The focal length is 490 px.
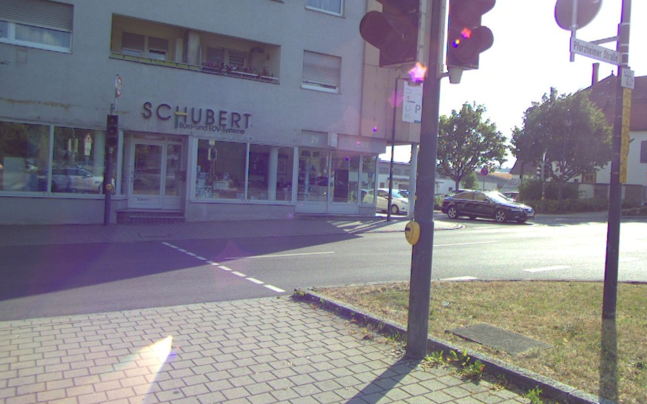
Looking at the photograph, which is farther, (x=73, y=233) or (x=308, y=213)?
(x=308, y=213)

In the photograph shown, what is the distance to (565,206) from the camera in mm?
35844

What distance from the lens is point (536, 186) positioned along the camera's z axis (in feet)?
129

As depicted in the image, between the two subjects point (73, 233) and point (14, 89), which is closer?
point (73, 233)

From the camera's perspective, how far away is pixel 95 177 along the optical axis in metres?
14.9

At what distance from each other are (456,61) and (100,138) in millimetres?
13548

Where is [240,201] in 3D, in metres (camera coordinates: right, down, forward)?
(-2.85, -0.03, 16.91)

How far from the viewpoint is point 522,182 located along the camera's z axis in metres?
39.1

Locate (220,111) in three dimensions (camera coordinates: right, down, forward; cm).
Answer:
(-344, -291, 1632)

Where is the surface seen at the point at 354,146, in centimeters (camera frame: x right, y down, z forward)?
(119, -208, 1927)

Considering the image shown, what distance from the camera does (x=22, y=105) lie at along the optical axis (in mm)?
13587

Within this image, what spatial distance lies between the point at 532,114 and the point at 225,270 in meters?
34.5

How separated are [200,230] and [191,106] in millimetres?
4254

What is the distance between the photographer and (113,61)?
14636mm

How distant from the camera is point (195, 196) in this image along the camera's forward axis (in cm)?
1615

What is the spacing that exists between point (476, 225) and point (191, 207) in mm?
10491

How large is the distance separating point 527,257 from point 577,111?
95.8 feet

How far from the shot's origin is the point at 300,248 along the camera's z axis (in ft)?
36.6

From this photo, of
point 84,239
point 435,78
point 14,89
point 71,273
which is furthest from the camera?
point 14,89

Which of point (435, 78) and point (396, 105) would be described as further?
point (396, 105)

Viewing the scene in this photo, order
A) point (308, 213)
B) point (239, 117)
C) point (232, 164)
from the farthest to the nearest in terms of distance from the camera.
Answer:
point (232, 164) → point (308, 213) → point (239, 117)

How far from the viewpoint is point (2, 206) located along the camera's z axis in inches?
535

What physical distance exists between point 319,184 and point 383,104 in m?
4.21
